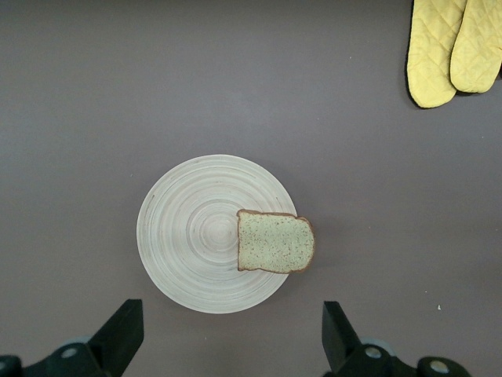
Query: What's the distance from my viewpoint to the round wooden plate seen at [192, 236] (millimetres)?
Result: It's 585 mm away.
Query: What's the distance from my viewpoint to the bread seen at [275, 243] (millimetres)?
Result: It's 550 mm away.
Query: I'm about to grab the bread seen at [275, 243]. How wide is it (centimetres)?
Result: Something like 13.9 cm.
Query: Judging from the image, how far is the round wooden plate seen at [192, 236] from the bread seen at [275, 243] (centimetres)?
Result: roughly 16.1 cm
